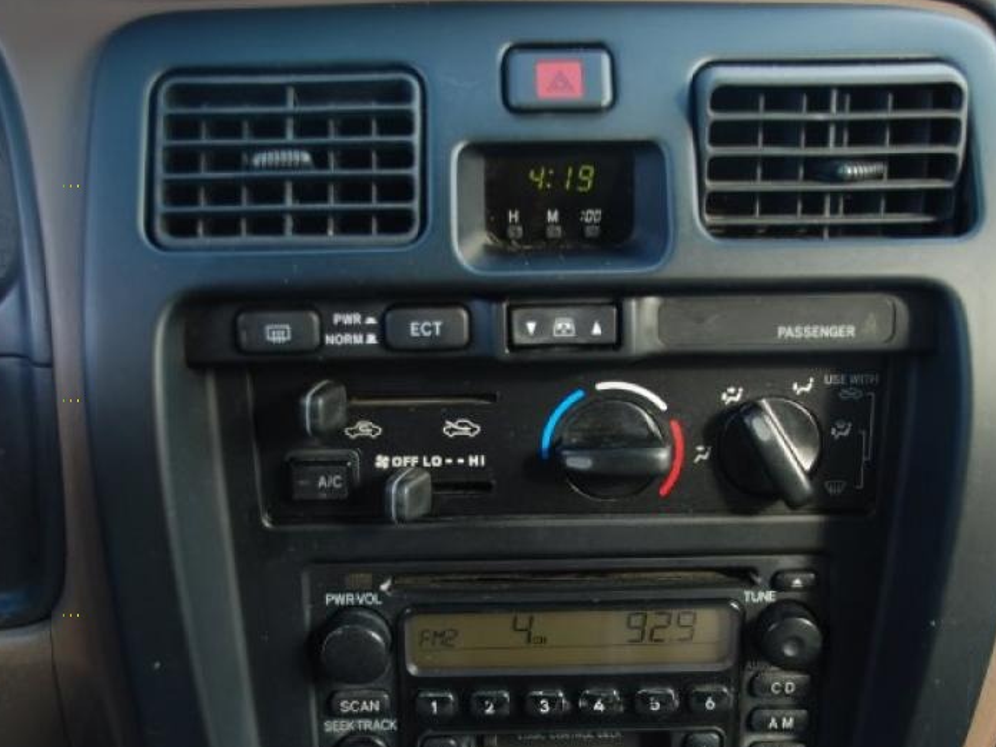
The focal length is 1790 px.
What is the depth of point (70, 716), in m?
0.763
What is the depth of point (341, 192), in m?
0.684
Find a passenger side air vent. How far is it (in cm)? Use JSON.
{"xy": [833, 152], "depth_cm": 68.1}
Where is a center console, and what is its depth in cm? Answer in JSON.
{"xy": [561, 450], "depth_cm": 70.3}
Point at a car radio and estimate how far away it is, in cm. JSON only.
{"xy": [568, 689], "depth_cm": 75.1}
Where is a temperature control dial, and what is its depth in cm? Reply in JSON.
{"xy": [611, 448], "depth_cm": 69.5}
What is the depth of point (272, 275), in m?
0.677
